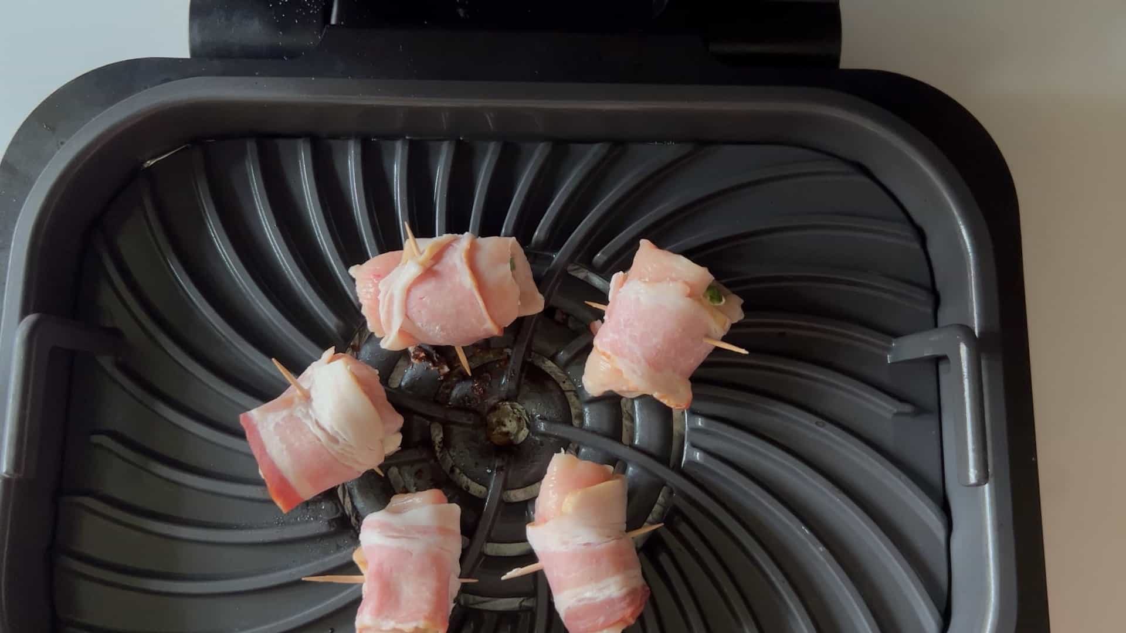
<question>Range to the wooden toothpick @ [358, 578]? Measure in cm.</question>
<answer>34.9 centimeters</answer>
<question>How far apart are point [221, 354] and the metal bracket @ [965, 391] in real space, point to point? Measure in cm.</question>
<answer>27.1 centimeters</answer>
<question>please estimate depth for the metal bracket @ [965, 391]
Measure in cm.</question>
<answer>33.4 centimeters</answer>
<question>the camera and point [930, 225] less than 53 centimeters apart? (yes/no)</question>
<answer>yes</answer>
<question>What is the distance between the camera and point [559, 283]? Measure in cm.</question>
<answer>36.3 centimeters</answer>
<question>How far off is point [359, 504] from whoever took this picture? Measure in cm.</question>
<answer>36.5 centimeters</answer>
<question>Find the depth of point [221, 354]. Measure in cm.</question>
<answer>36.8 centimeters</answer>
